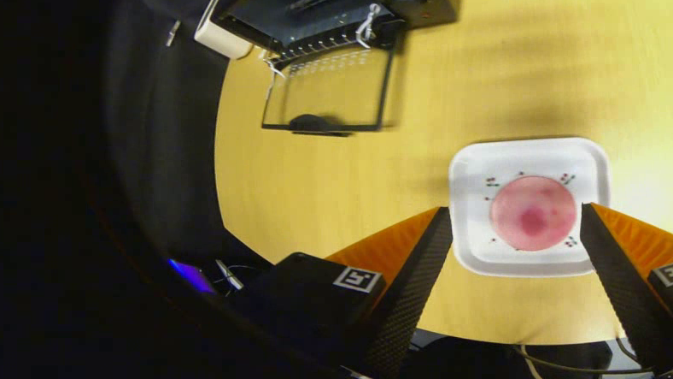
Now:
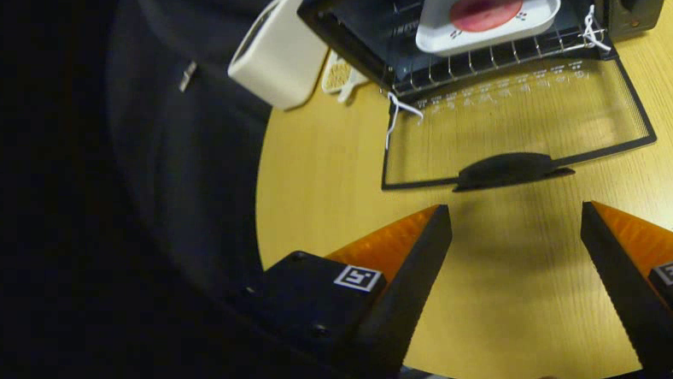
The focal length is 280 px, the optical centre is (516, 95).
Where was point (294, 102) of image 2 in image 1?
[241, 53]
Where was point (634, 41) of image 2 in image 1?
[438, 27]
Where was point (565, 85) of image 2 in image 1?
[372, 63]
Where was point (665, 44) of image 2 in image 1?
[468, 32]
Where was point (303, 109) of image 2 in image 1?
[247, 59]
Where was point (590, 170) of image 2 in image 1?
[365, 135]
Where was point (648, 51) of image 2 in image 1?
[447, 39]
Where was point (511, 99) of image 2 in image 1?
[338, 70]
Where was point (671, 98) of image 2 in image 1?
[441, 90]
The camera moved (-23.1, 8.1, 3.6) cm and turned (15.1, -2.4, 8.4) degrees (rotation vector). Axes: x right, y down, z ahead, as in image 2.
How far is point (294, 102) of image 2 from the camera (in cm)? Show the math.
Same point in image 1: (241, 53)
Lens distortion: too large to triangulate
Depth by eye ≈ 39.5 cm
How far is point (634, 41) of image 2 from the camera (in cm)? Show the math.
Same point in image 1: (438, 27)
Lens distortion: too large to triangulate
Depth by eye ≈ 31.2 cm
